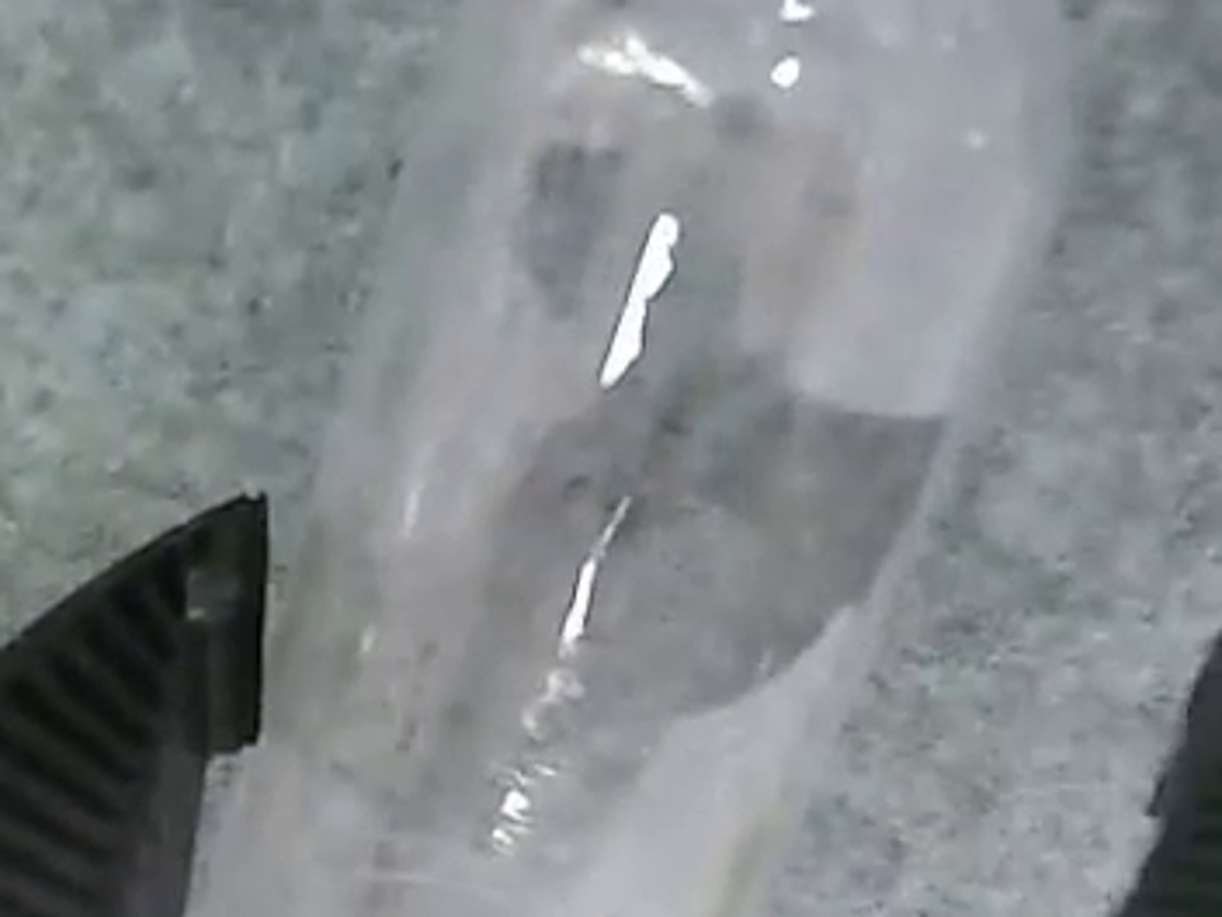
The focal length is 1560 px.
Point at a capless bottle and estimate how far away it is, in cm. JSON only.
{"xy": [758, 237], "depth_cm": 12.3}
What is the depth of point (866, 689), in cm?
15.0
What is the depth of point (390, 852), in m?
0.14
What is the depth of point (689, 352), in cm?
12.6
